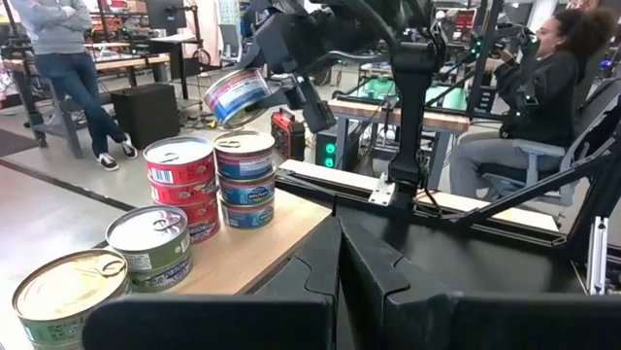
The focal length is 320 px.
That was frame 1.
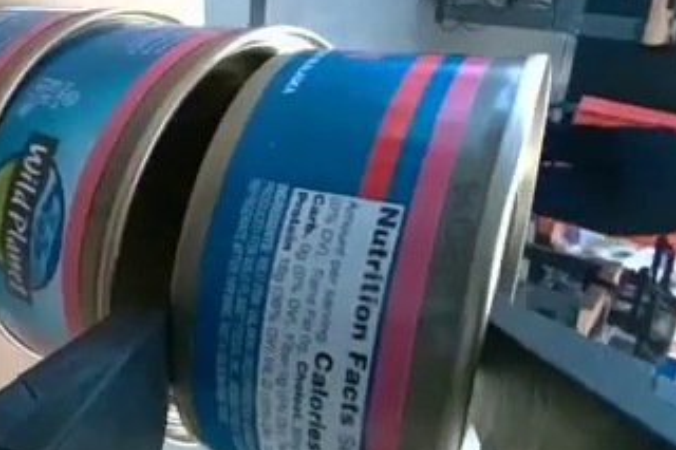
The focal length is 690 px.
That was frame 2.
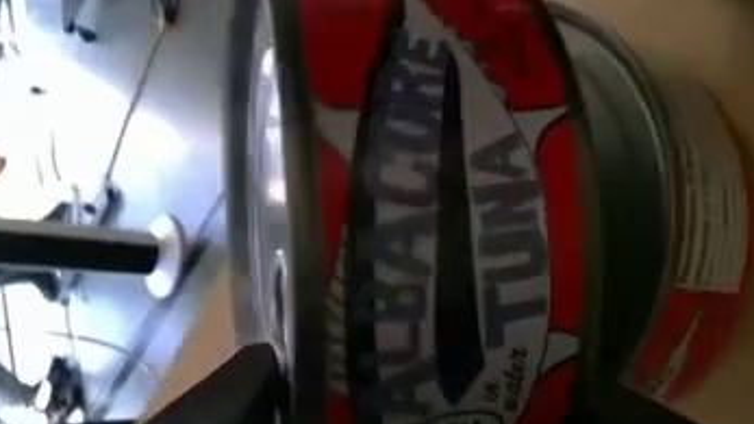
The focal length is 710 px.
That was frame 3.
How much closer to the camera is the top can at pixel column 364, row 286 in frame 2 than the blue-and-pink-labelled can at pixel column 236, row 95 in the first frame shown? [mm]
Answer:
290
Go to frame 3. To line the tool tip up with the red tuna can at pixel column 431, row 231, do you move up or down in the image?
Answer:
up
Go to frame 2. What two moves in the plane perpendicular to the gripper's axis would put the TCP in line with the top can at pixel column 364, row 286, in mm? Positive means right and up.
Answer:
+4, +13
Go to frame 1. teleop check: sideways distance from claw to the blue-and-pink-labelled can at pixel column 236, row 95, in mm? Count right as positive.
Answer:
-104
